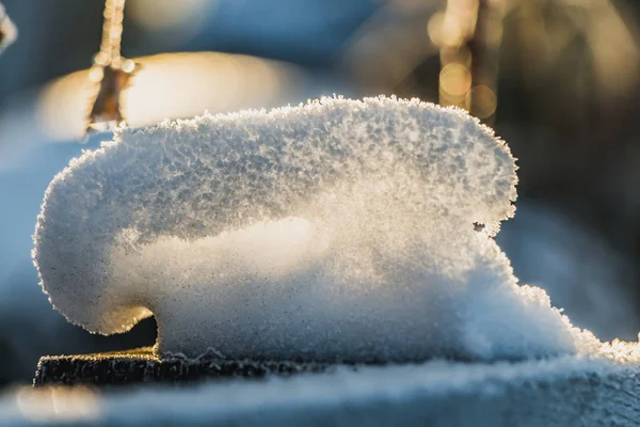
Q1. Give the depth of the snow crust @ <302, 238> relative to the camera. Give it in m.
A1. 0.29m

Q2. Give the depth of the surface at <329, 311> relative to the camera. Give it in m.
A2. 0.29m

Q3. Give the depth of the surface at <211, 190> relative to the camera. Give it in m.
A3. 0.29m

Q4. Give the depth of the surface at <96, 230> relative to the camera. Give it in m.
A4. 0.30m

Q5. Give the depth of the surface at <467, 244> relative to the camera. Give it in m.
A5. 0.29m

